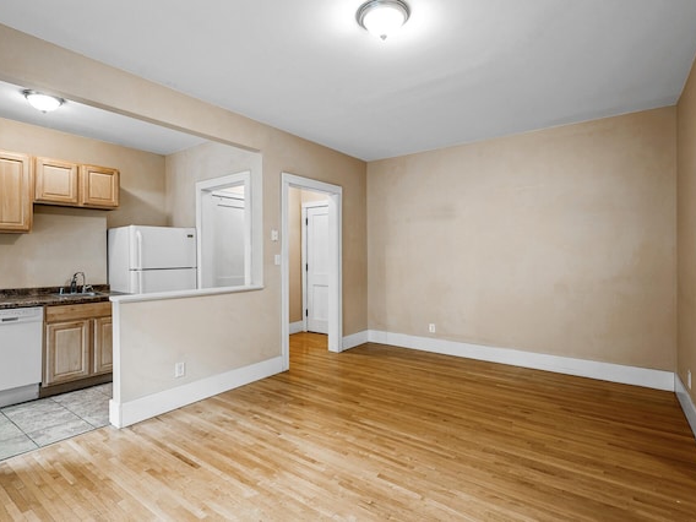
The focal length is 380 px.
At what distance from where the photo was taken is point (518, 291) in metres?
4.50

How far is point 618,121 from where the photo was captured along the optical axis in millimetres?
3908

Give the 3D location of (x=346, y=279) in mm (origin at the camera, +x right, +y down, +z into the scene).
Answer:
(-30, 270, 5317)

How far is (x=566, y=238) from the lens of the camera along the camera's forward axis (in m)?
4.21

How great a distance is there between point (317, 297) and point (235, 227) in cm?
189

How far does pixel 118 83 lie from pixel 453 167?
3783 mm

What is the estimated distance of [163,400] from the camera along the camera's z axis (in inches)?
124

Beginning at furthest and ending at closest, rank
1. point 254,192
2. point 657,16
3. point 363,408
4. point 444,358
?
point 444,358 > point 254,192 > point 363,408 > point 657,16

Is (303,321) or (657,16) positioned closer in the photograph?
(657,16)

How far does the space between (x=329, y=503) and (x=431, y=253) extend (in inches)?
144

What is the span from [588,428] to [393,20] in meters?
3.16

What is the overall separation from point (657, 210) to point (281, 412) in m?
4.04

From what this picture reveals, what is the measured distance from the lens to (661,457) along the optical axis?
2.48 m

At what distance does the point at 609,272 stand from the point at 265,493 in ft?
12.7

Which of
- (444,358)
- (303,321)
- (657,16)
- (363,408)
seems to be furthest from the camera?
(303,321)

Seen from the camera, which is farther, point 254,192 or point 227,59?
point 254,192

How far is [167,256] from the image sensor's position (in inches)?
179

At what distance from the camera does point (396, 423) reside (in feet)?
9.76

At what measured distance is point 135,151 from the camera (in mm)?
4946

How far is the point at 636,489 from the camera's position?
2149 mm

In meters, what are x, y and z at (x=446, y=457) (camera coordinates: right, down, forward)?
(0.64, 1.28, 2.47)

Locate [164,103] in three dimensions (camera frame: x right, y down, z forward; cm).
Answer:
(-152, -130, 307)
